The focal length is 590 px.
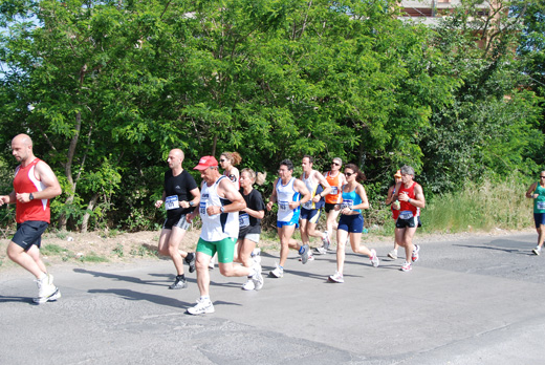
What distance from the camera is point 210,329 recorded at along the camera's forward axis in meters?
5.94

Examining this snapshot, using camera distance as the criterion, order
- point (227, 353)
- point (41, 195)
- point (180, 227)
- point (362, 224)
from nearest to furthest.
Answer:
point (227, 353), point (41, 195), point (180, 227), point (362, 224)

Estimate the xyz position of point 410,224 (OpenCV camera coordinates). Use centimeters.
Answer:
(237, 73, 1003)

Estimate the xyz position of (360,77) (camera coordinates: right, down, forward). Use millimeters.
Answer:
(2131, -2565, 14190)

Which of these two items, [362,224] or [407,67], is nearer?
[362,224]

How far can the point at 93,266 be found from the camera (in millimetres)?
9370

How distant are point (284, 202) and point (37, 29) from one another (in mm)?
5622

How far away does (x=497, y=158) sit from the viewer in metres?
21.4

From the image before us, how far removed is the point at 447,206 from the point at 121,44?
35.7ft

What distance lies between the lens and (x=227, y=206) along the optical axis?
6531 mm

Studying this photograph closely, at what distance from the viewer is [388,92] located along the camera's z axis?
1555 centimetres

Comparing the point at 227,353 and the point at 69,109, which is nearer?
the point at 227,353

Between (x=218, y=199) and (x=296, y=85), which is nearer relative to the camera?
(x=218, y=199)

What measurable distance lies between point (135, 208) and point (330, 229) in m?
4.76

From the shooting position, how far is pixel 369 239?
47.8 feet

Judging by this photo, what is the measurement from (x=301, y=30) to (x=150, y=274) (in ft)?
26.5

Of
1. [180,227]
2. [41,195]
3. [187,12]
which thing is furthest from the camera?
[187,12]

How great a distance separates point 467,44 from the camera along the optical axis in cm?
2196

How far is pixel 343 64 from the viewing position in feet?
45.5

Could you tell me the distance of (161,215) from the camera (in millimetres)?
13623

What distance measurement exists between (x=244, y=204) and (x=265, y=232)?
25.5 ft

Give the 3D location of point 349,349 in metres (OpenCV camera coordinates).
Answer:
(0.71, 1.55, 5.43)

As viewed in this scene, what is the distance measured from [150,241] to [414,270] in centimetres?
499
